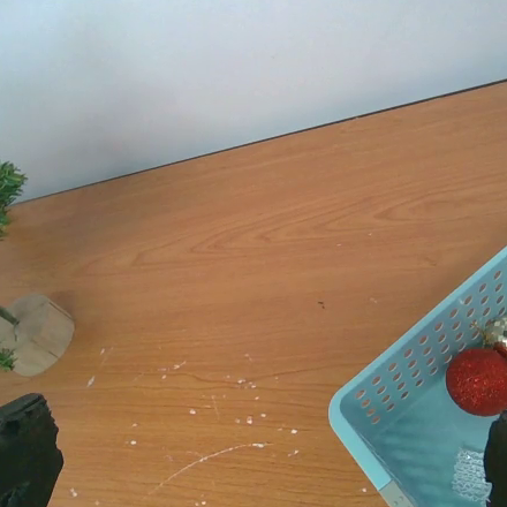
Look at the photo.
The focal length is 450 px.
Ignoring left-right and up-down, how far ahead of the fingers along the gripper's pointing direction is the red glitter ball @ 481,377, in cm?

17.3cm.

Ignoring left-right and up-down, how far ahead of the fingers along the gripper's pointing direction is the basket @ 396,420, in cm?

19.2cm.

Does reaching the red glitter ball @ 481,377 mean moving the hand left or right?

Right.

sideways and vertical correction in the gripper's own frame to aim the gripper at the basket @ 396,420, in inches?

3.8in right, 7.8in down.

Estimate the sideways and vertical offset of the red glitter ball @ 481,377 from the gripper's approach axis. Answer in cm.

14.3cm right, 13.8cm down.

